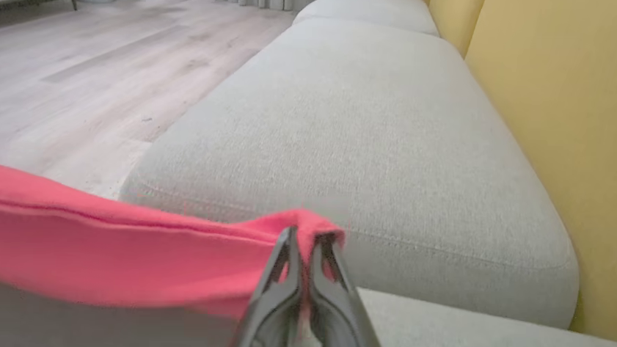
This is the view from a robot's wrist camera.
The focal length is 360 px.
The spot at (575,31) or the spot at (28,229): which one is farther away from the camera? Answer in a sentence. It would be the spot at (575,31).
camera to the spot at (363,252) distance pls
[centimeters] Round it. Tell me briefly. Depth: 38 cm.
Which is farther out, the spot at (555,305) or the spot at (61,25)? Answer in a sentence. The spot at (61,25) lies farther out.
